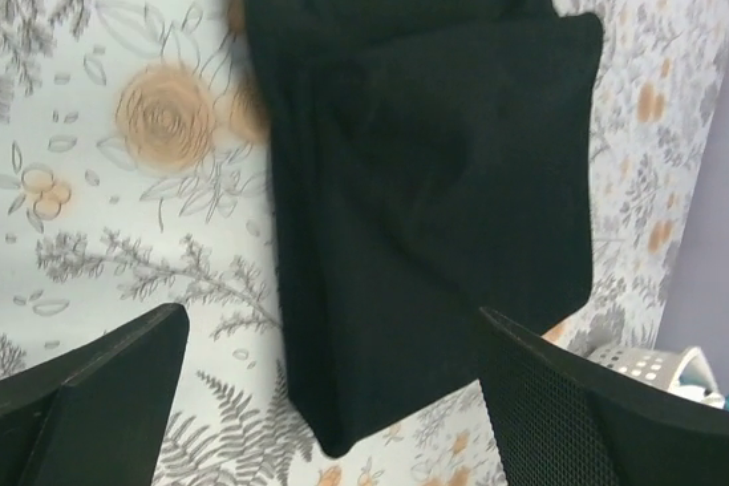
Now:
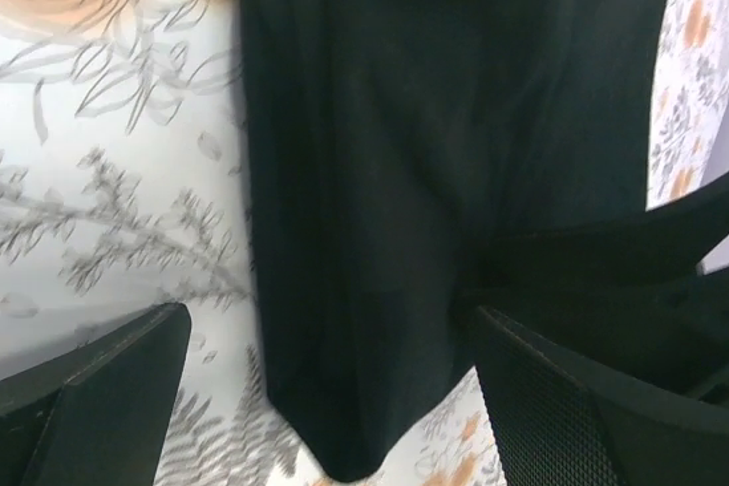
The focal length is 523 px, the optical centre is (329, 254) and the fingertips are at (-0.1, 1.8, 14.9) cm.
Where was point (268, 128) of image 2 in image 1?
[289, 215]
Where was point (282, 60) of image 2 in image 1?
[296, 176]
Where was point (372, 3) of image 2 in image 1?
[344, 145]
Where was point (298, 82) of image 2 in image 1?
[306, 189]
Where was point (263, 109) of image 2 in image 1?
[285, 204]
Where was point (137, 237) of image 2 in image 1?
[209, 284]
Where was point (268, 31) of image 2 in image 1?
[288, 159]
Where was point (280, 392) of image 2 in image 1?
[296, 392]
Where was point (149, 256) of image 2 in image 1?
[216, 297]
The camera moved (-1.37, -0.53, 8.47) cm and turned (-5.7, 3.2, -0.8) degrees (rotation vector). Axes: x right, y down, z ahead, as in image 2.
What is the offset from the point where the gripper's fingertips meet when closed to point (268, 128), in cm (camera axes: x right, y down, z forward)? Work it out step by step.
In image 1: (289, 215)
Lens distortion: small
Without the rotation = (289, 215) rotated by (5.7, -3.2, 0.8) degrees = (260, 161)
Disparity in y = 161 - 128 = 33 px
Pixels from centre = 161 - 254 = -93 px
Depth = (focal length * move down - pixels from centre * move ahead) / disparity = (523 * (-0.53) - (-93) * 8.47) / 33 = (-277.19 - (-787.71)) / 33 = 510.52 / 33 = 15.5 cm
Right of the camera = (x - centre x) * depth / focal length = (268 - 329) * 15.5 / 523 = -1.8 cm
Down from the camera = (y - centre y) * depth / focal length = (128 - 254) * 15.5 / 523 = -3.7 cm
Offset = (right, down, depth) - fingertips = (-1.8, -3.7, 15.5) - (-0.1, 1.8, 14.9) = (-1.7, -5.5, 0.6) cm
If I closed now, would that point be between the fingertips? no
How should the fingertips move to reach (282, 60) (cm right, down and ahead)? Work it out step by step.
In image 1: (296, 176)
Lens distortion: small
Without the rotation = (296, 176) rotated by (5.7, -3.2, 0.8) degrees = (267, 121)
Disparity in y = 121 - 60 = 61 px
Pixels from centre = 121 - 254 = -133 px
Depth = (focal length * move down - pixels from centre * move ahead) / disparity = (523 * (-0.53) - (-133) * 8.47) / 61 = (-277.19 - (-1126.51)) / 61 = 849.32 / 61 = 13.9 cm
Right of the camera = (x - centre x) * depth / focal length = (282 - 329) * 13.9 / 523 = -1.2 cm
Down from the camera = (y - centre y) * depth / focal length = (60 - 254) * 13.9 / 523 = -5.2 cm
Offset = (right, down, depth) - fingertips = (-1.2, -5.2, 13.9) - (-0.1, 1.8, 14.9) = (-1.1, -7.0, -1.0) cm
If I closed now, would that point be between the fingertips? no
